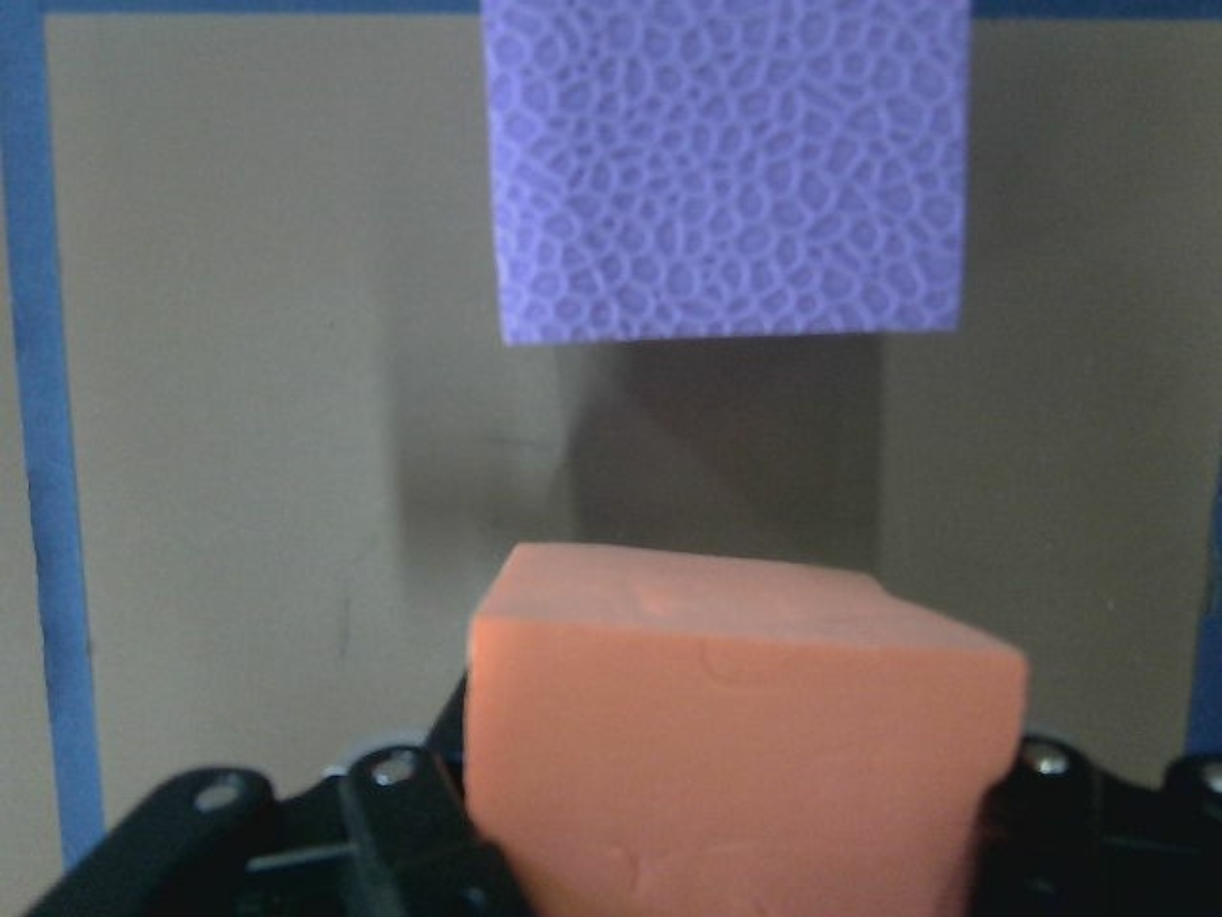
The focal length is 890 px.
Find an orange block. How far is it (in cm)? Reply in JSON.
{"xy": [711, 736], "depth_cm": 9.9}
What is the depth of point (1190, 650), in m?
0.184
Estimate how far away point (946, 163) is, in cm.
11.0
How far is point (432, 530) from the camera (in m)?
0.182
